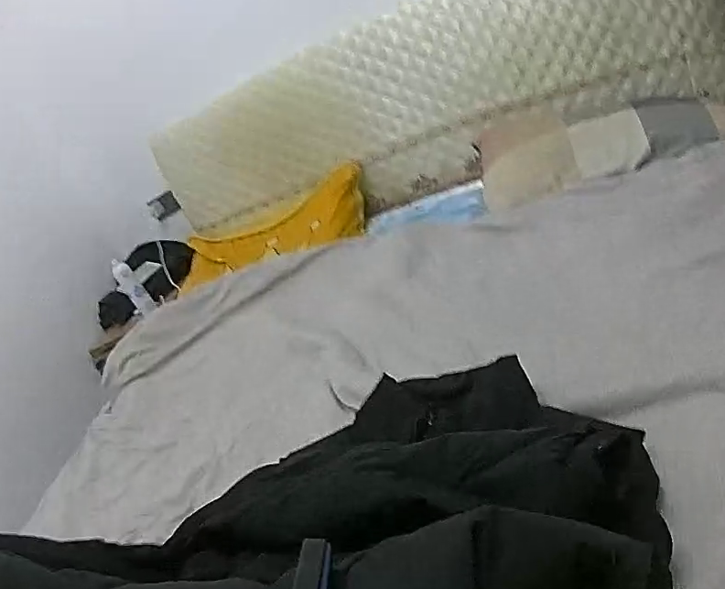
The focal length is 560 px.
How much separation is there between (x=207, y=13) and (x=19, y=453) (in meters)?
1.480

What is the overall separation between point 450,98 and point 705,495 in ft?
3.928

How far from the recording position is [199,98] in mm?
1643

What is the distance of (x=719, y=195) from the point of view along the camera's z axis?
0.820 metres

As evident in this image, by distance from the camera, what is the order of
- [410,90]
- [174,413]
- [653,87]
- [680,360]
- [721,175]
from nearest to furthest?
[680,360]
[721,175]
[174,413]
[653,87]
[410,90]

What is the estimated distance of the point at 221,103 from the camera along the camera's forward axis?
5.120 feet

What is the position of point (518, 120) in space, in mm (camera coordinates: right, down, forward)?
(388, -454, 1348)

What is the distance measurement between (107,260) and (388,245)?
1.372m

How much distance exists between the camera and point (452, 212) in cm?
132.1

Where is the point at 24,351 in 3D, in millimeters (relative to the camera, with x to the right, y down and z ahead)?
(-1142, 140, 1654)

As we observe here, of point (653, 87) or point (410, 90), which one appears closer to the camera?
point (653, 87)

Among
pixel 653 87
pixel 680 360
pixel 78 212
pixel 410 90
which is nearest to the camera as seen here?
pixel 680 360

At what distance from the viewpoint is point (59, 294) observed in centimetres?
184.9

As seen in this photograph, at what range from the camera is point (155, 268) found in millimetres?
1855

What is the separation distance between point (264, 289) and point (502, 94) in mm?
776

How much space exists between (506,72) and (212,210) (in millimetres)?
970

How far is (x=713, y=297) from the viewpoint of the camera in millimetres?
645

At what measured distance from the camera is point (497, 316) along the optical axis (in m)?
0.837

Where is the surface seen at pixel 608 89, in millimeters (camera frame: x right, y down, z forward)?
(603, -542, 1257)

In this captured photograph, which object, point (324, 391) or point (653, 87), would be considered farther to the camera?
point (653, 87)

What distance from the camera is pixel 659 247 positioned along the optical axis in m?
0.791

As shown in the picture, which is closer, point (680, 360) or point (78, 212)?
point (680, 360)

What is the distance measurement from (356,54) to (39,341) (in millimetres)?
1376
